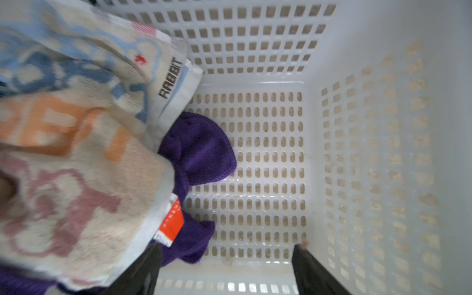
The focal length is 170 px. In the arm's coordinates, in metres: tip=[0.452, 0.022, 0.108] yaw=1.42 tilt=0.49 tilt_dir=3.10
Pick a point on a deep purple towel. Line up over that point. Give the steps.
Deep purple towel: pixel (201, 150)
Going straight down, the gripper lands at: (229, 193)
Gap right in the image ~ -0.029 m
Gap up in the image ~ 0.045 m
Image right, in the arm's axes = (cos(yaw), sin(yaw)) = (cos(1.42), sin(1.42)) = (0.150, 0.989)
Image up, in the arm's axes = (-sin(yaw), cos(yaw)) = (-0.989, 0.150)
Move = gap right * image right + gap up * image up = -0.029 * (0.150, 0.989) + 0.045 * (-0.989, 0.150) = (-0.049, -0.022) m
New position = tip + move = (0.452, 0.022) + (-0.049, -0.022) = (0.403, 0.000) m
Length of the move = sqrt((-0.049)**2 + (-0.022)**2) = 0.054 m
Lined up before moving (within 0.02 m)? 0.054 >= 0.02, so no
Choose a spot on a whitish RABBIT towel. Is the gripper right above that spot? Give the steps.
Whitish RABBIT towel: pixel (76, 153)
Going straight down, the gripper lands at: (229, 193)
Gap right in the image ~ -0.099 m
Gap up in the image ~ 0.045 m
Image right, in the arm's axes = (cos(yaw), sin(yaw)) = (cos(1.42), sin(1.42)) = (0.150, 0.989)
Image up, in the arm's axes = (-sin(yaw), cos(yaw)) = (-0.989, 0.150)
Move = gap right * image right + gap up * image up = -0.099 * (0.150, 0.989) + 0.045 * (-0.989, 0.150) = (-0.059, -0.091) m
New position = tip + move = (0.452, 0.022) + (-0.059, -0.091) = (0.393, -0.069) m
Length of the move = sqrt((-0.059)**2 + (-0.091)**2) = 0.108 m
Lined up (within 0.02 m)? 0.108 >= 0.02, so no
